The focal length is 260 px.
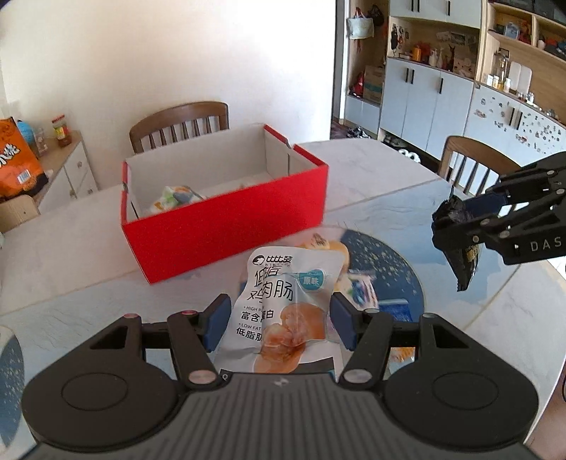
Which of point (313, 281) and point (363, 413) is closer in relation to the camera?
point (363, 413)

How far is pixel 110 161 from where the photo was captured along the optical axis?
1.008 meters

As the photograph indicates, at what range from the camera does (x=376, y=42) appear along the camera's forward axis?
2215 mm

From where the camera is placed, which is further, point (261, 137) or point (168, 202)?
point (261, 137)

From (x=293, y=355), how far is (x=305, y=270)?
54 millimetres

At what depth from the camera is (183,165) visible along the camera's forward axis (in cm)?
45.4

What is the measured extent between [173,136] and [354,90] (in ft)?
7.803

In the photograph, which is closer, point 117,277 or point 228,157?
point 117,277

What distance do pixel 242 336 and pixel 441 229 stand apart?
15.3 cm

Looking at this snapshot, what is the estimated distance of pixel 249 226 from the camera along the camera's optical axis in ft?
1.145

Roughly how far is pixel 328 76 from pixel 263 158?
1.003 m

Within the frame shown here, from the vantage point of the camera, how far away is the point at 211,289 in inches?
12.93

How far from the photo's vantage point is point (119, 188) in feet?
1.742

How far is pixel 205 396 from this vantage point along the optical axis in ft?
0.167

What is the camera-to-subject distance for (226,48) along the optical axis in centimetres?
92.4

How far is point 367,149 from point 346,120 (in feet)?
8.642

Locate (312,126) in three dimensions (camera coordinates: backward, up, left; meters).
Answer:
(-1.364, 0.604, -0.179)

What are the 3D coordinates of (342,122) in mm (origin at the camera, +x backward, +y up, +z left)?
(-2978, 1399, -773)

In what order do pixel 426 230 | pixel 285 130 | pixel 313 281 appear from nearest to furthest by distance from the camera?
pixel 313 281 → pixel 426 230 → pixel 285 130

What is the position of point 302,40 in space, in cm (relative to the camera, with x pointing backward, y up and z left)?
(-102.0, 94.2, -11.1)

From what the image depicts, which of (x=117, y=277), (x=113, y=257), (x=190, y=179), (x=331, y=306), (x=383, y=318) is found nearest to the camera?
(x=383, y=318)

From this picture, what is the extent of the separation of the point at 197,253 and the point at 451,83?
7.478ft

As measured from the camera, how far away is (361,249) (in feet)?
1.246
